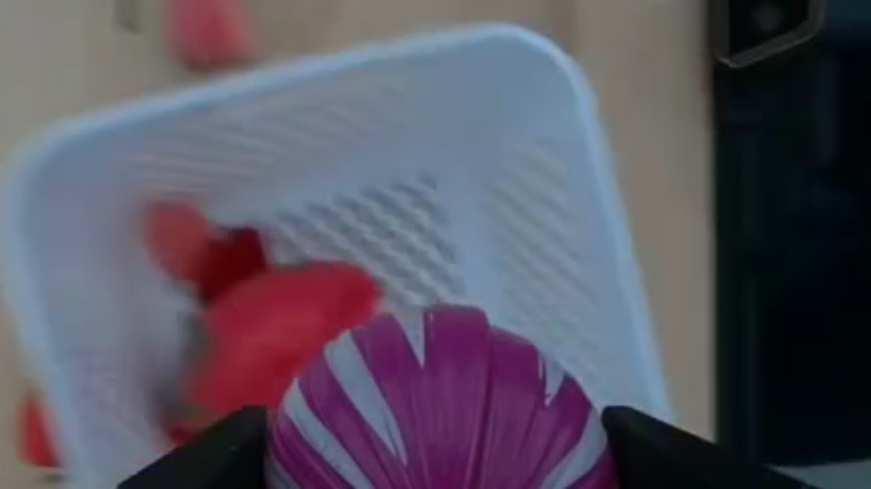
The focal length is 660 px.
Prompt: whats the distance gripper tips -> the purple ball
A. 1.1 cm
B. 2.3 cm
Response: B.

